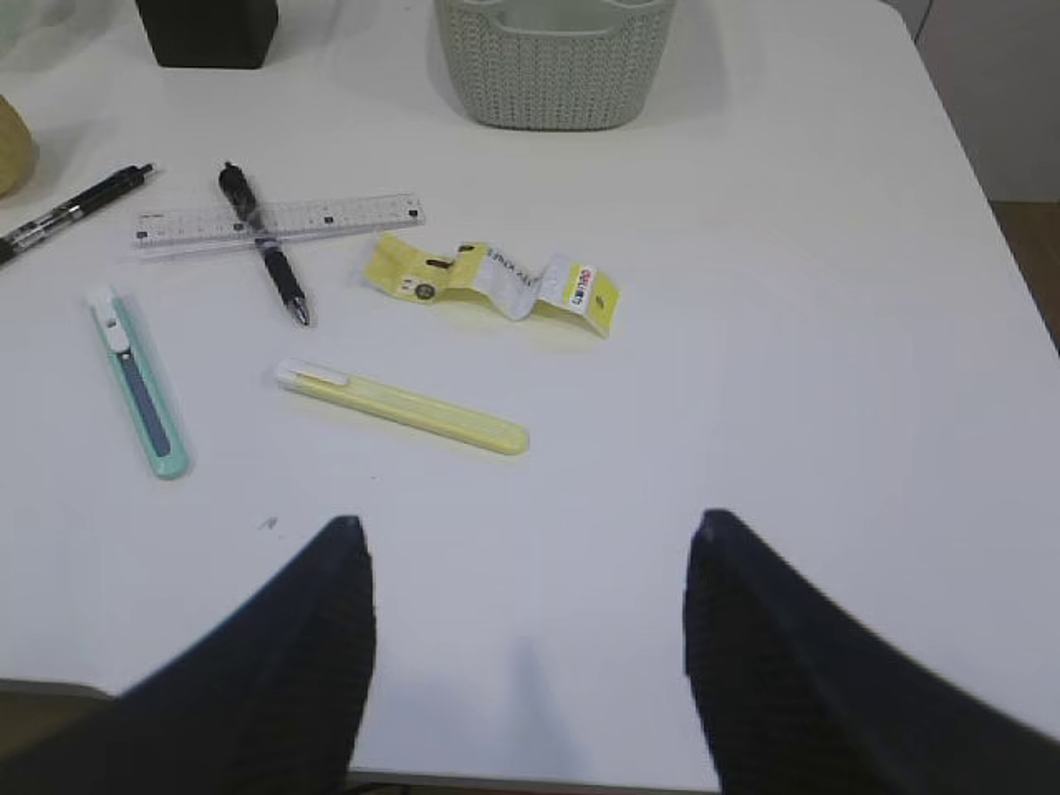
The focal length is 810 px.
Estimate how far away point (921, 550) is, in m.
0.36
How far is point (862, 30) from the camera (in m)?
0.63
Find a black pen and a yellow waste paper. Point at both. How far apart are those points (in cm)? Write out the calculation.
Black pen: at (234, 183), depth ≈ 49.0 cm
Yellow waste paper: at (409, 274), depth ≈ 45.7 cm
Offset in the image plane ≈ 12.4 cm
Depth offset = 49.0 - 45.7 = 3.3 cm
Straight-line distance = √(offset in the image plane² + depth offset²) = √(12.4² + 3.3²) = 12.8 cm
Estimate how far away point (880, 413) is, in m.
0.41
